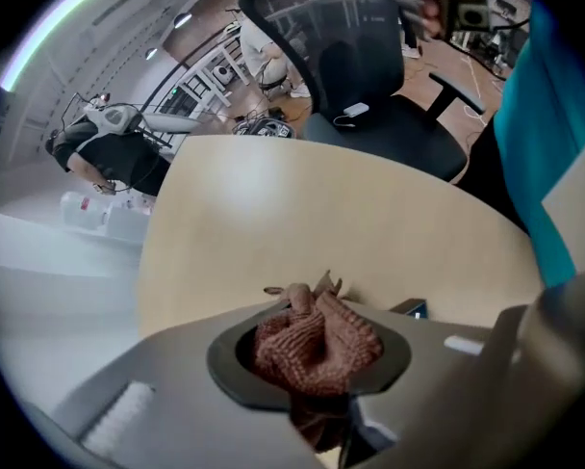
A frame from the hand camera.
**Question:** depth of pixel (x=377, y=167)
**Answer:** 5.2 inches.

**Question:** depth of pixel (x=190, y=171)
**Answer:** 10.8 inches.

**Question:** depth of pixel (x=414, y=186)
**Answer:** 4.5 inches.

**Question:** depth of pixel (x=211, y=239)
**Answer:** 8.5 inches.

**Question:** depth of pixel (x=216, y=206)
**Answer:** 8.7 inches.

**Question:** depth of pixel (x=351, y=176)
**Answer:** 5.6 inches.

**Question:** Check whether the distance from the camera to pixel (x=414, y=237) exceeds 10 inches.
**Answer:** No.

